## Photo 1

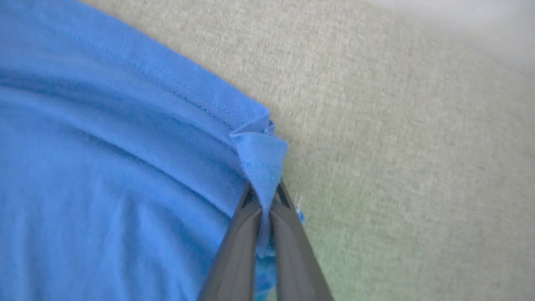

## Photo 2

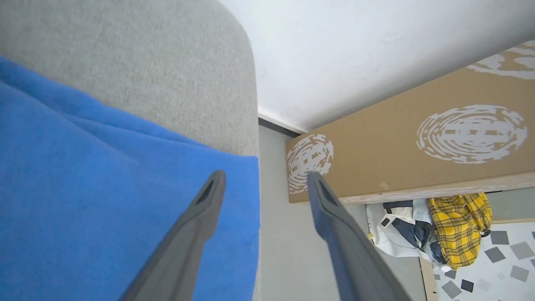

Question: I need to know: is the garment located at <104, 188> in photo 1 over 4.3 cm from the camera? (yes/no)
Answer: Yes

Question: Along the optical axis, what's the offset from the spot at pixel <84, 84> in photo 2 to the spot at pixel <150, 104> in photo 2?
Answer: The gap is 3.2 cm.

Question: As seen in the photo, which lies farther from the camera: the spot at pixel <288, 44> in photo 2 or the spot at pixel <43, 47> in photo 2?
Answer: The spot at pixel <288, 44> in photo 2 sits farther back.

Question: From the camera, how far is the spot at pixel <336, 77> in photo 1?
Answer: I'd say 11.2 cm.

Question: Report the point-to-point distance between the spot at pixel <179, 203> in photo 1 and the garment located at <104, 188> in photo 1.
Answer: 3.8 cm or so.

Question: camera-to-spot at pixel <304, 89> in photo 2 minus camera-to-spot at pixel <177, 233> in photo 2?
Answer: 50.5 cm behind.

